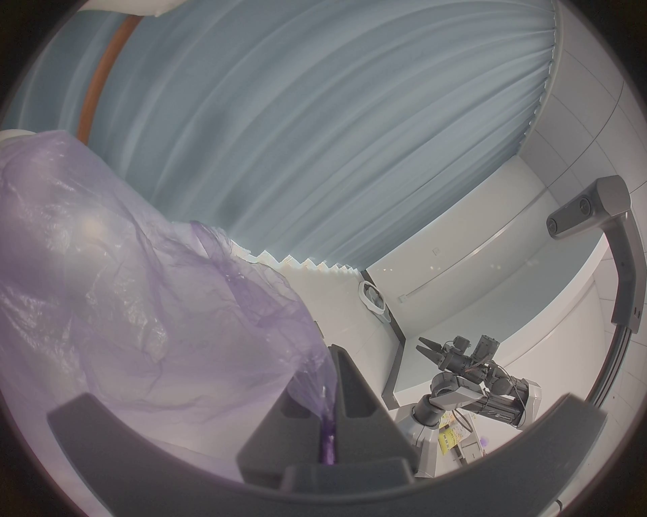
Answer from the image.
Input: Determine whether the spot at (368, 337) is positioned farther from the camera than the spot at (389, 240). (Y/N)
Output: N
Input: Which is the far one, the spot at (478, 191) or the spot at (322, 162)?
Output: spot at (478, 191)
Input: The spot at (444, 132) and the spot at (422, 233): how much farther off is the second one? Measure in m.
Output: 1.23
